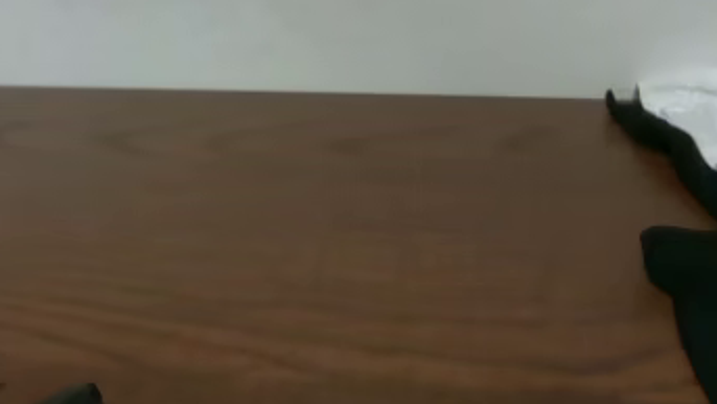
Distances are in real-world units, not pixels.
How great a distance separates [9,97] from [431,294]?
500 mm

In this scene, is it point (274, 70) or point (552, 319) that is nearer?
point (552, 319)

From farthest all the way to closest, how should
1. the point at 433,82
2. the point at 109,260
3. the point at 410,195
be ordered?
1. the point at 433,82
2. the point at 410,195
3. the point at 109,260

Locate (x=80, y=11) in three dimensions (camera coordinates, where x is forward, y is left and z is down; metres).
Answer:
(0.649, 0.252, -0.175)

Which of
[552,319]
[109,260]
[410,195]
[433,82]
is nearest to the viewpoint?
[552,319]

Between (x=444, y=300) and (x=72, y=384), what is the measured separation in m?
0.191

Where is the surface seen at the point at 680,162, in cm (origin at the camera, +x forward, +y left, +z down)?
(46.8, -23.4, -2.9)

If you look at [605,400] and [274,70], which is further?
[274,70]

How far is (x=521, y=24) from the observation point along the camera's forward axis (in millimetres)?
566

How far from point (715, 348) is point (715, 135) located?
22.8 centimetres

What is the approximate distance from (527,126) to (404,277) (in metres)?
0.217

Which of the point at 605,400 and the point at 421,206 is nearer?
the point at 605,400

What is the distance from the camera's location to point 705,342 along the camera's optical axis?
0.323 m

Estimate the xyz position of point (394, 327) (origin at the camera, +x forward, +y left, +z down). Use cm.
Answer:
(36.0, -2.0, 6.6)

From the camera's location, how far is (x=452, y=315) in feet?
1.194

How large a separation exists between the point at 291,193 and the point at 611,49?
301 millimetres

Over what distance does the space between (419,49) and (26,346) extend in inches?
15.02

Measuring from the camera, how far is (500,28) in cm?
57.2

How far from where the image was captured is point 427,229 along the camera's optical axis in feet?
1.425

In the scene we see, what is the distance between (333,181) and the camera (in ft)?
1.630

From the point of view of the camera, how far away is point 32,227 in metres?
0.475

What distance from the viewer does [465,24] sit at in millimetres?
576

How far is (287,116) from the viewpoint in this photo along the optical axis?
1.969 feet
